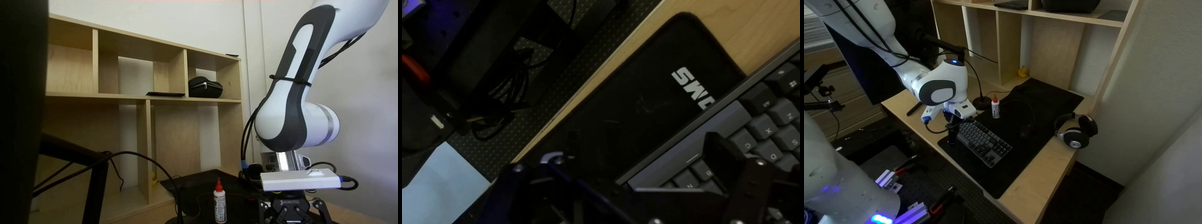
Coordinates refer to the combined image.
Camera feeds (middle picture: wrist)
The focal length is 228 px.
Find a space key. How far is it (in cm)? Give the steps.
Pixel: (683, 149)
Edges: (682, 140), (696, 159)
Span in pixels = √((696 - 682)² + (159 - 140)²) = 24 px
Real span ≈ 2.0 cm
Depth = focal length × real span / span in pixels = 228 × 2.0 / 24 = 19.0 cm
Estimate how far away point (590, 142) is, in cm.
23.4
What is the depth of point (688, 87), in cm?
21.5
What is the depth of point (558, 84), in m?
1.024
